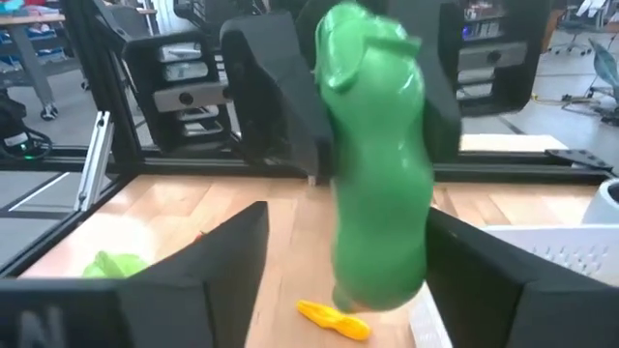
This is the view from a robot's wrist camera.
The camera's distance to the surface at (382, 316) comes out to 27.8 cm.
A string stretched from the surface at (276, 310) to the surface at (365, 184) would measure 24.5 cm.
Straight-line distance, the surface at (230, 205) to the surface at (588, 117): 346.9 cm.
